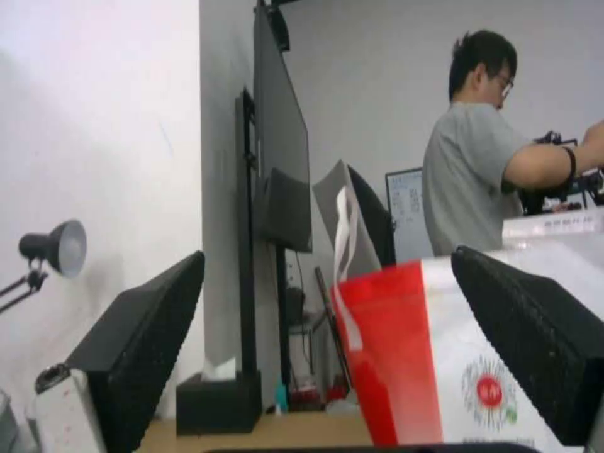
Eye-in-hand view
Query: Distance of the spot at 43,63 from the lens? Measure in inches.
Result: About 44.6 in.
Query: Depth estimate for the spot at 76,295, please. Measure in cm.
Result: 101.1 cm, roughly.
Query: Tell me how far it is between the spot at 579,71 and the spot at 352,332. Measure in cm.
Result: Estimated: 360.3 cm.
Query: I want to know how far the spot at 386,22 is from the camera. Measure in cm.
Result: It's about 333.3 cm away.
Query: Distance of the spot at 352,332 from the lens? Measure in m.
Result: It's 0.367 m away.
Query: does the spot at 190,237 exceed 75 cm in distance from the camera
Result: yes
